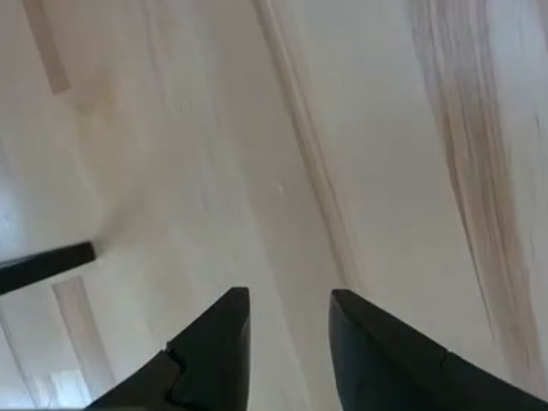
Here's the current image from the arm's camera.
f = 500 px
The surface at (219, 153) lies at roughly 10 inches from the camera.
As far as I can tell, the surface at (373, 335) is 3 inches from the camera.
Of the surface at (74, 112) and the surface at (489, 168), the more remote from the camera is the surface at (74, 112).
The 3D distance between the surface at (162, 248) and the surface at (74, 112) comes to 4 inches.
The photo places the surface at (379, 5) at a depth of 9 inches.
The surface at (162, 248) is at a depth of 11 inches.
The depth at the surface at (249, 9) is 10 inches.
The actual distance between the surface at (249, 9) and the surface at (219, 153) is close to 3 inches.
